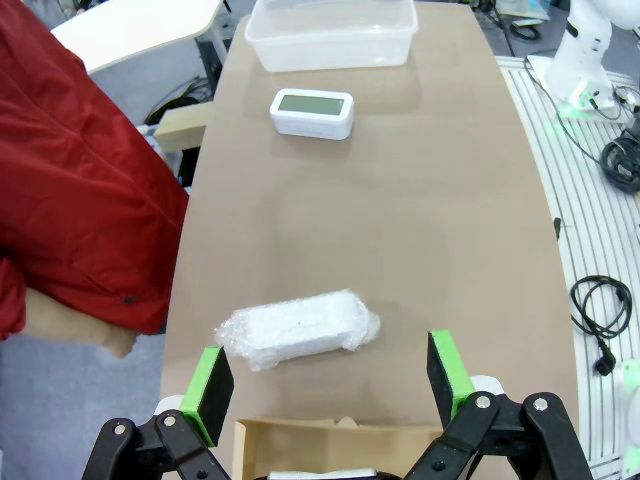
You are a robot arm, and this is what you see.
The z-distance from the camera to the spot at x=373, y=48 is 60.8cm.
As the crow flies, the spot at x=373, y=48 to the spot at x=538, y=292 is 50.9cm.
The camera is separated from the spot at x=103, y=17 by 101.4cm.
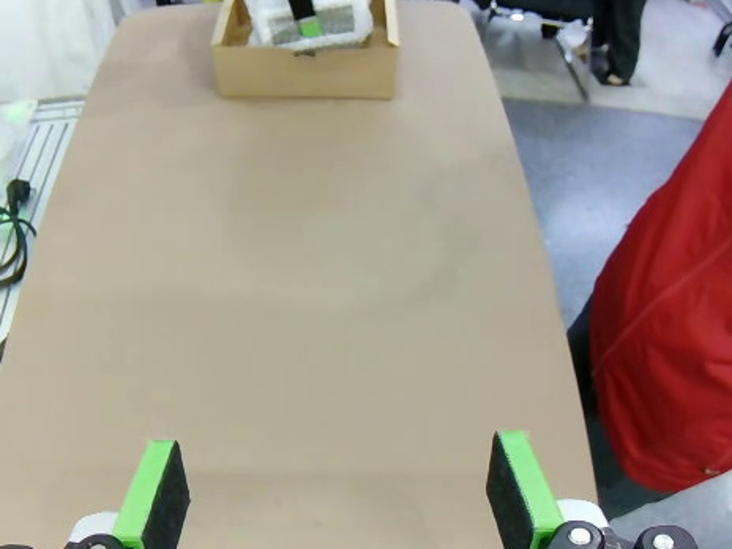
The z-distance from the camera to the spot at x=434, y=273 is 61.3cm.
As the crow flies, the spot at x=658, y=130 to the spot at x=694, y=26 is 127.9cm.
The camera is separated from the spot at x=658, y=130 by 219.3cm.
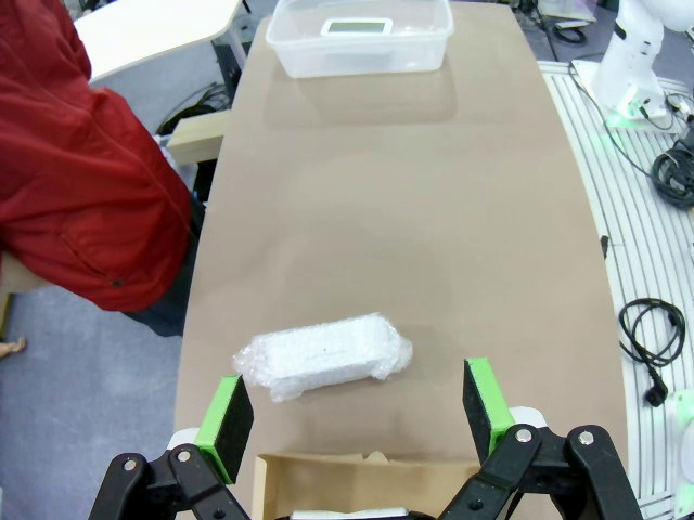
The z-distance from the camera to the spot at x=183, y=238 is 71.2cm.
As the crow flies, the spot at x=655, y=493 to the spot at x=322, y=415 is 59.1cm.
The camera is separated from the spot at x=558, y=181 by 54.1cm.
